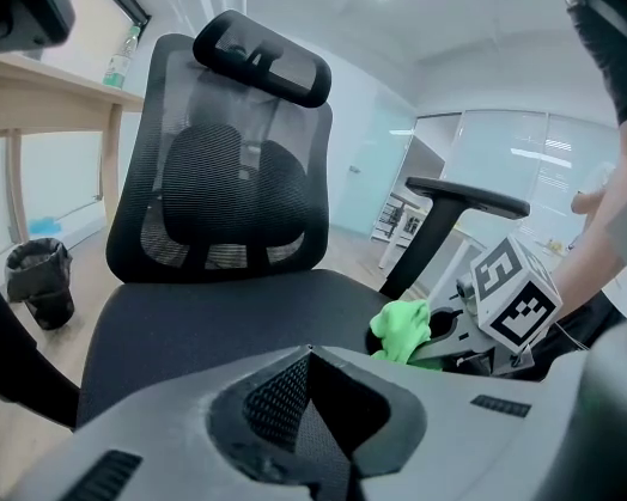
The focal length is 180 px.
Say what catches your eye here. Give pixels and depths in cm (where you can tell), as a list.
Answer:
- wooden desk (24, 84)
- cloth (402, 329): 19.4 cm
- dark bin (40, 282)

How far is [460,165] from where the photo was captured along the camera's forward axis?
1845mm

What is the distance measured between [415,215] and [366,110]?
187.7 cm

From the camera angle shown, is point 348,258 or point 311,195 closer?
point 311,195

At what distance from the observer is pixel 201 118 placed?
281 millimetres

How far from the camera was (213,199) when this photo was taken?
30.9cm

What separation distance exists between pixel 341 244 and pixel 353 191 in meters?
0.997

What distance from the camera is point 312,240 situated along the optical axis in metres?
0.486

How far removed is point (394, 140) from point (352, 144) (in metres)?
0.804

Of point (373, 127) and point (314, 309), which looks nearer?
point (314, 309)

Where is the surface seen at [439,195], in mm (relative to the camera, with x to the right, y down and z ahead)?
(250, -112, 313)

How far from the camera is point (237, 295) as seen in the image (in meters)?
0.286

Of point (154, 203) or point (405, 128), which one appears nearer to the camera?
point (154, 203)

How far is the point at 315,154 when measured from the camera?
47.4 centimetres

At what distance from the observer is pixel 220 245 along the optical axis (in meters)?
0.344

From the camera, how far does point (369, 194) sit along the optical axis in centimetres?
294.4

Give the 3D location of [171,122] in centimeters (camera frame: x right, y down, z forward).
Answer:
(-25.9, -24.2, 24.2)

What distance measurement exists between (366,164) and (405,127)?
3.368 feet
